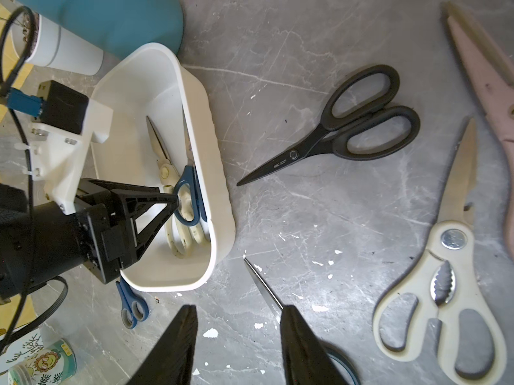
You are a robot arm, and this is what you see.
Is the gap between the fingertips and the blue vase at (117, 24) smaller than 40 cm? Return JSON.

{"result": true}

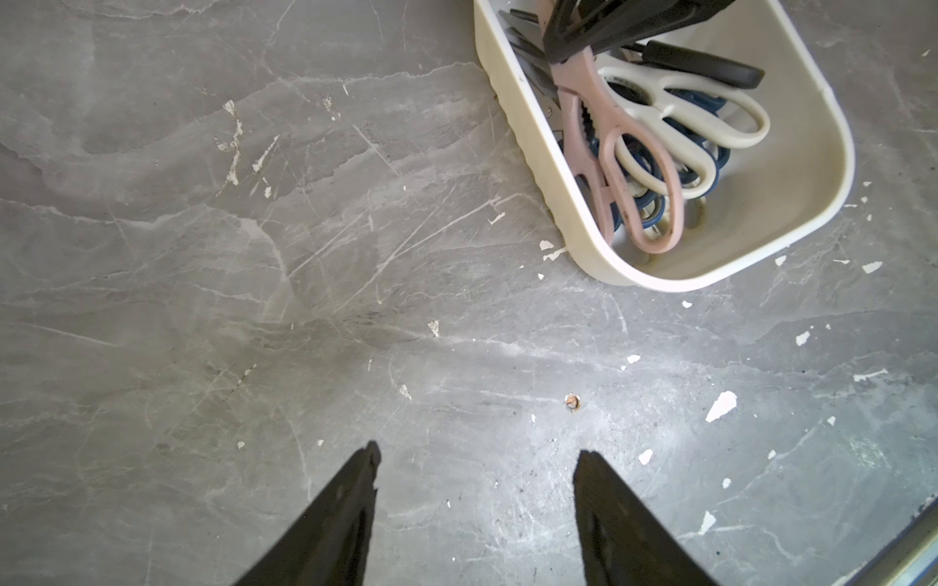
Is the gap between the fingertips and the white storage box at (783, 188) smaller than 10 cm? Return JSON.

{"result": false}

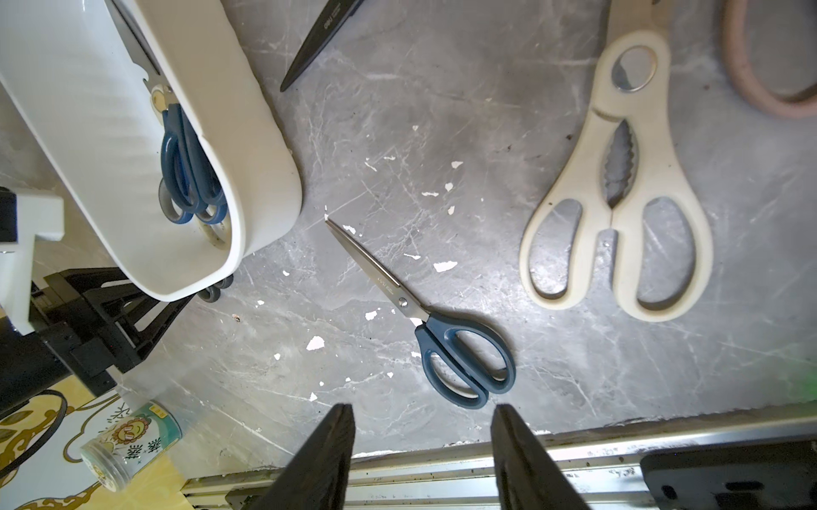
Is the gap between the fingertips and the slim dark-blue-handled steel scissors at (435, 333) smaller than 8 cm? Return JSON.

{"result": false}

